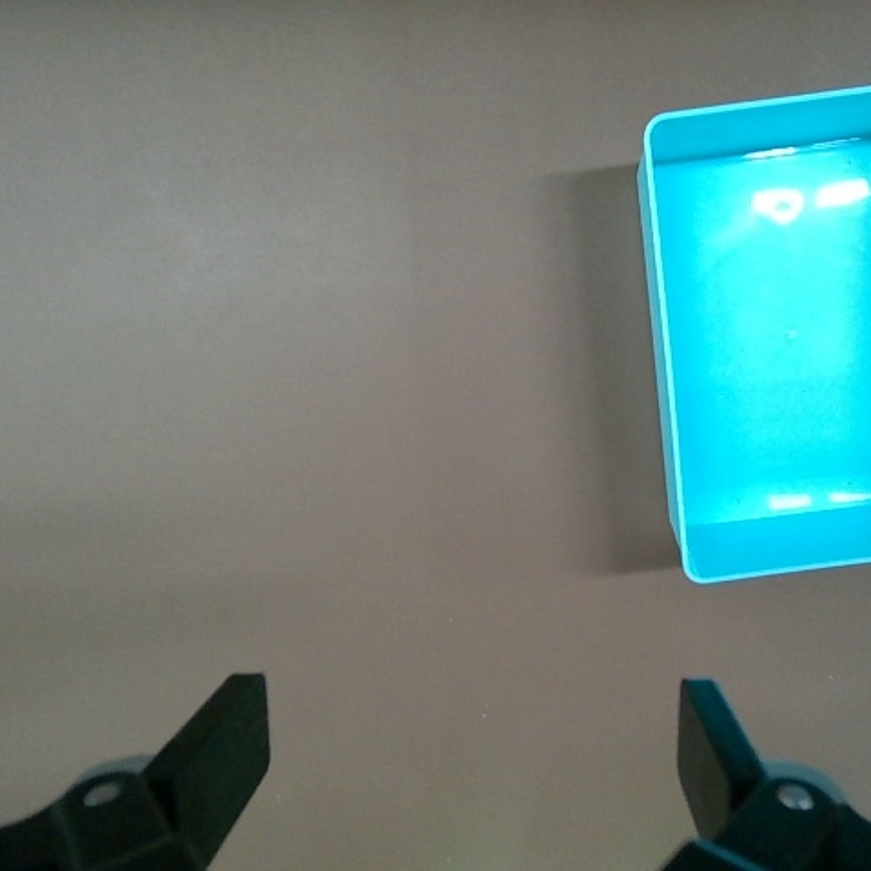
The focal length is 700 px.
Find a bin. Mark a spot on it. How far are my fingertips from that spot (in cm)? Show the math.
Where the fingertips would meet: at (480, 694), depth ≈ 16.4 cm
Bin: at (665, 362), depth ≈ 49.6 cm
Forward = object depth - fingertip depth = 49.6 - 16.4 = 33.2 cm
Right of the fingertips ≈ 10.8 cm
Down from the fingertips ≈ -11.4 cm
Total distance = √(forward² + right² + down²) = √(33.2² + 10.8² + (-11.4)²) = 36.7 cm
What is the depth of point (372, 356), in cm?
58.0
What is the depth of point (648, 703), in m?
0.629
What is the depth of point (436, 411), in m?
0.587
